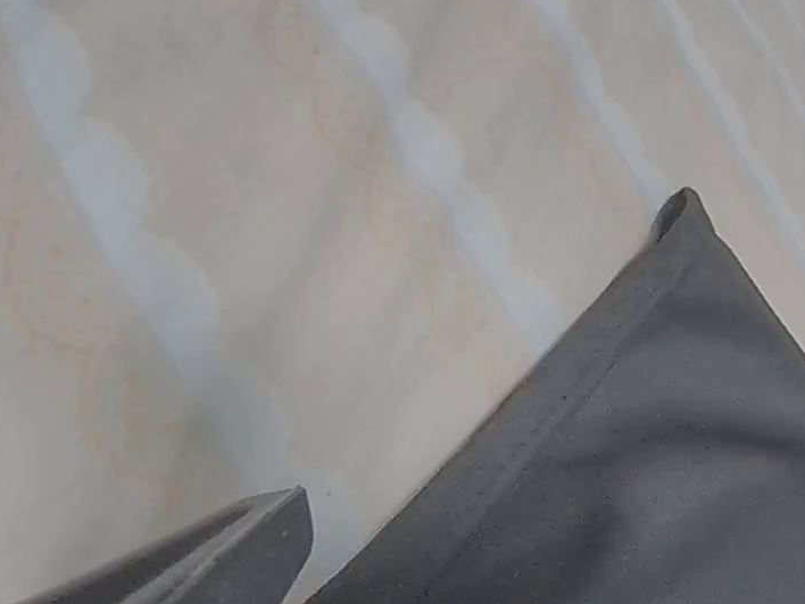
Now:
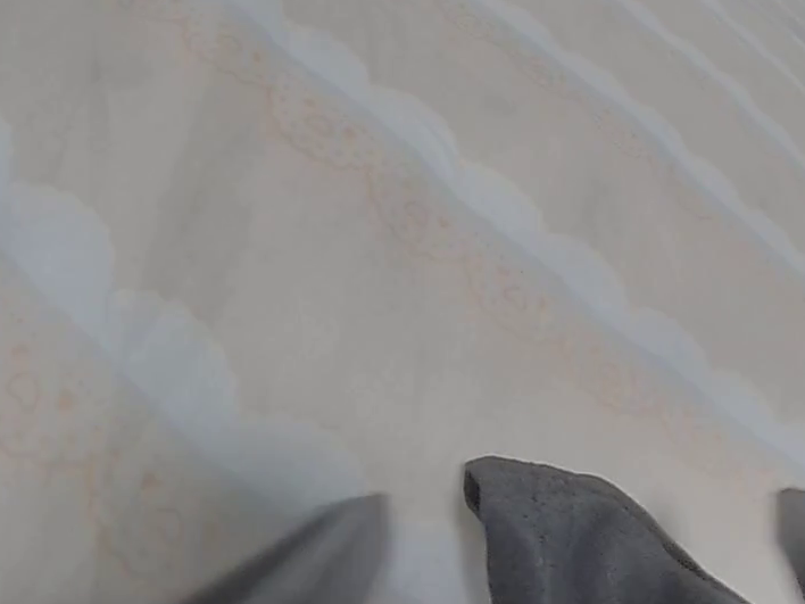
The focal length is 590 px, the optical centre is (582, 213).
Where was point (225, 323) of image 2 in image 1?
[607, 51]
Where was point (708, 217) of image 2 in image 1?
[800, 129]
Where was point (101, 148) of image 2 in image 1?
out of view
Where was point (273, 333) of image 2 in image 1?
[622, 65]
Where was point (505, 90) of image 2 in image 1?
[718, 15]
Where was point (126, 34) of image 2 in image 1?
out of view
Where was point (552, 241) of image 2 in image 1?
[727, 93]
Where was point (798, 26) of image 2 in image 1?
out of view
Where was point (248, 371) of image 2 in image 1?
[613, 73]
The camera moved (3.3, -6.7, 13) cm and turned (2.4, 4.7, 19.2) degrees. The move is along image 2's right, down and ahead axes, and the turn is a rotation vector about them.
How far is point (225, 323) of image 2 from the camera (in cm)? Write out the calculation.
In image 1: (607, 51)
Lens distortion: too large to triangulate
Depth ≈ 9.0 cm
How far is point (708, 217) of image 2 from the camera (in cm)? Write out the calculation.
In image 1: (800, 129)
Lens distortion: too large to triangulate
Depth ≈ 19.3 cm
